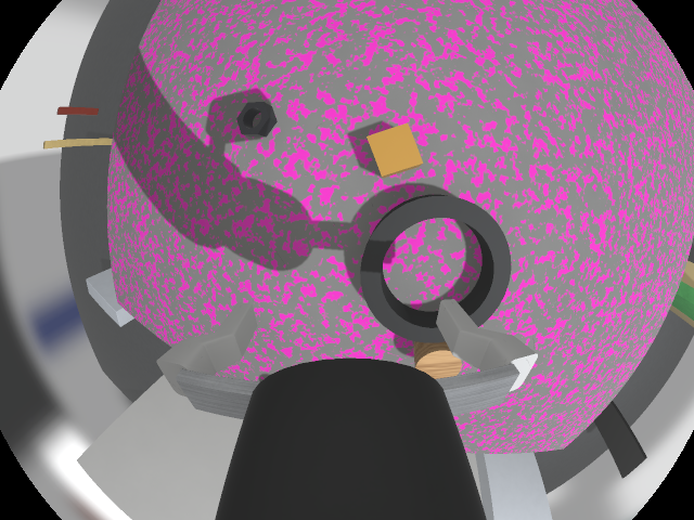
Prompt: depth of the cylinder at <436, 360>
Use centimeters. Roughly is fine. Leave out the unit.
Response: 16

Prompt: in the picture how much farther away the nut at <249, 117> is than the cube at <395, 151>
Use centimeters. Roughly is fine. Leave out the unit.
Response: 3

Prompt: Give me the direct distance from the cube at <395, 151> to the cylinder at <436, 360>. Use centimeters. Roughly is fine. Leave out the unit.
Response: 14

Prompt: Which is at less depth: the surface at <563, 282> or the surface at <148, 140>?
Response: surface at <563, 282>

Prompt: Who is nearer to the camera, the surface at <275, 172> or the surface at <254, 356>?
Response: surface at <275, 172>

Prompt: What's the depth to the surface at <480, 143> in centimeters? Roughly is fine. Leave out the unit.
Response: 13

